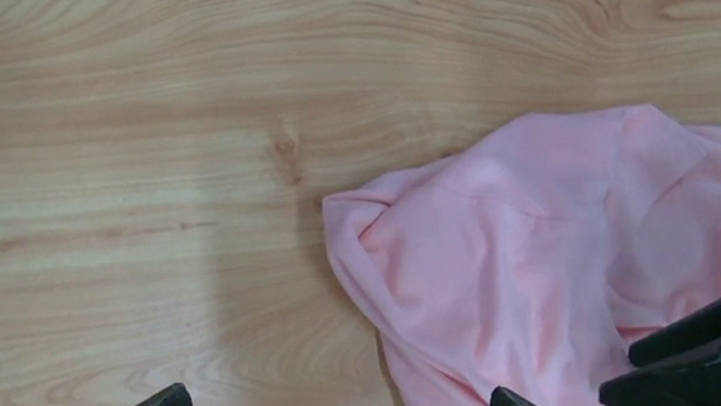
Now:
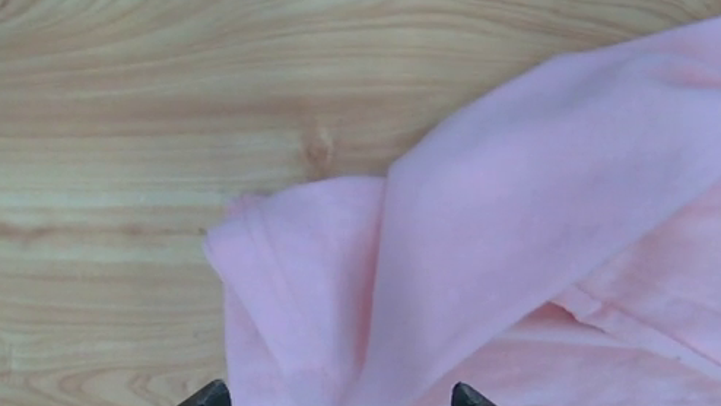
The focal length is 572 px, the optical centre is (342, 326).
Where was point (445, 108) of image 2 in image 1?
[389, 104]
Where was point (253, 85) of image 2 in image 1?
[218, 89]
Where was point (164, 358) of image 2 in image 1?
[159, 351]
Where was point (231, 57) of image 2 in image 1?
[194, 65]
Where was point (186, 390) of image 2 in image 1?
[179, 379]
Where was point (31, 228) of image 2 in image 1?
out of view
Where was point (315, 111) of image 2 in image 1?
[279, 111]
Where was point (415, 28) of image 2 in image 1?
[356, 38]
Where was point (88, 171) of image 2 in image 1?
[55, 179]
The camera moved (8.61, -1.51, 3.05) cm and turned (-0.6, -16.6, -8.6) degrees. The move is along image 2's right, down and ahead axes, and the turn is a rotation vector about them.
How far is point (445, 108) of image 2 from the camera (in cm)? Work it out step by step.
In image 1: (389, 104)
Lens distortion: small
Corrected for the turn = (389, 104) rotated by (0.6, 16.6, 8.6) degrees = (602, 103)
Disparity in x = 602 - 445 = 157 px
Pixels from centre = 602 - 342 = 260 px
Depth = (focal length * move right - pixels from centre * move ahead) / disparity = (572 * 8.61 - 260 * 3.05) / 157 = (4924.92 - 793) / 157 = 4131.92 / 157 = 26.3 cm
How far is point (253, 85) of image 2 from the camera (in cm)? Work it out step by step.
In image 1: (218, 89)
Lens distortion: small
Corrected for the turn = (218, 89) rotated by (0.6, 16.6, 8.6) degrees = (422, 81)
Disparity in x = 422 - 253 = 169 px
Pixels from centre = 422 - 342 = 80 px
Depth = (focal length * move right - pixels from centre * move ahead) / disparity = (572 * 8.61 - 80 * 3.05) / 169 = (4924.92 - 244) / 169 = 4680.92 / 169 = 27.7 cm
